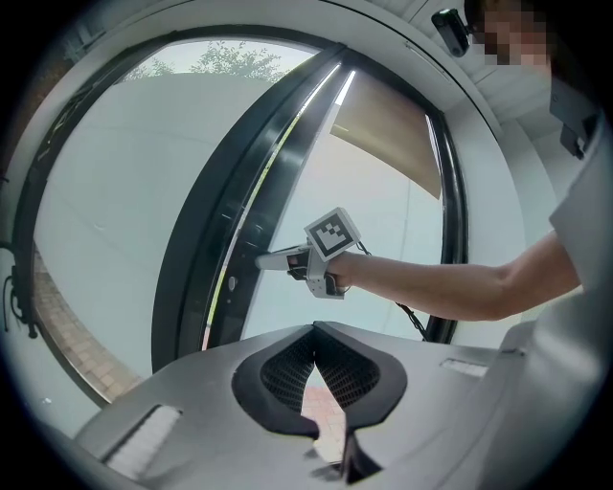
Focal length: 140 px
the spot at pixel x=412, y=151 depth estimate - 544 mm.
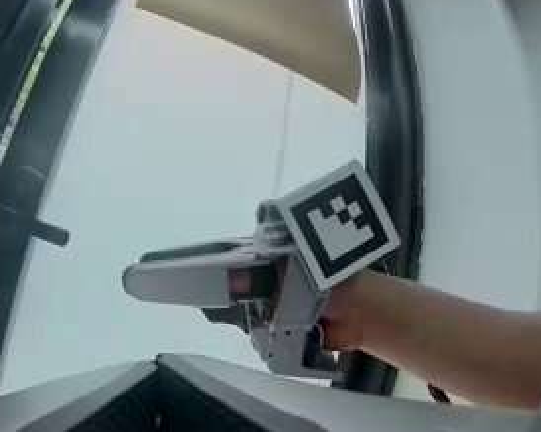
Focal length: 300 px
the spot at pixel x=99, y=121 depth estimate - 418 mm.
